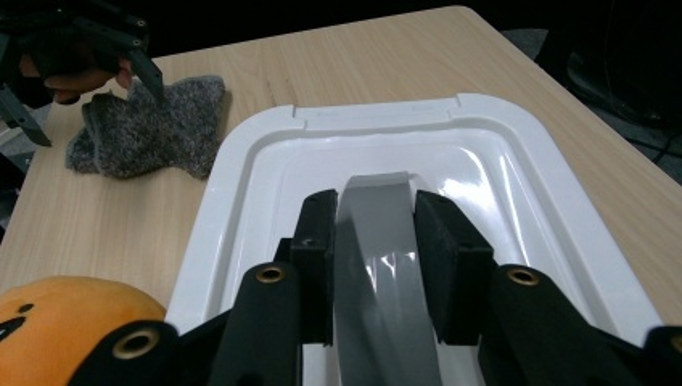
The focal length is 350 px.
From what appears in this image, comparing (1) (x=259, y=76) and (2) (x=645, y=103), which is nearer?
(1) (x=259, y=76)

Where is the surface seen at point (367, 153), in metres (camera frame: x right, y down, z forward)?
(0.014, -0.020, 0.182)

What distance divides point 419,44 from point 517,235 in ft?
1.339

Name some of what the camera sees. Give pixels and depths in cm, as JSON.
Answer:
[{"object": "white lid", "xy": [515, 185], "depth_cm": 16.8}, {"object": "grey fuzzy cloth toy", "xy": [148, 127], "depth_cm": 32.8}, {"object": "grey strap handle", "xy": [378, 209], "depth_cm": 9.6}]

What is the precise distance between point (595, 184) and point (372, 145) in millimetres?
263

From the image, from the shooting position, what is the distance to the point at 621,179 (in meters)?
0.328

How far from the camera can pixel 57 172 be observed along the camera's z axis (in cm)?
35.6

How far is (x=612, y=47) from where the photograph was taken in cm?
128.1

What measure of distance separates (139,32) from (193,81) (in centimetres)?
10.0

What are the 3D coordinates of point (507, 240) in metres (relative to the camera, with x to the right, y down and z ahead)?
(0.073, 0.021, 0.152)

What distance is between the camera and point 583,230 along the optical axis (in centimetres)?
13.3

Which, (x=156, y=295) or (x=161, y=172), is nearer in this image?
(x=156, y=295)

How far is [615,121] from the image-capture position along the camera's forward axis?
4.486 feet

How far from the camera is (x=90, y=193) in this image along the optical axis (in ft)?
1.108

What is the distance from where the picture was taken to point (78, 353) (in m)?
0.159

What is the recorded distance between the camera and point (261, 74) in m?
0.453

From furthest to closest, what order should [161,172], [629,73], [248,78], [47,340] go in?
[629,73] > [248,78] > [161,172] > [47,340]

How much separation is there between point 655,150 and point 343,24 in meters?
1.367
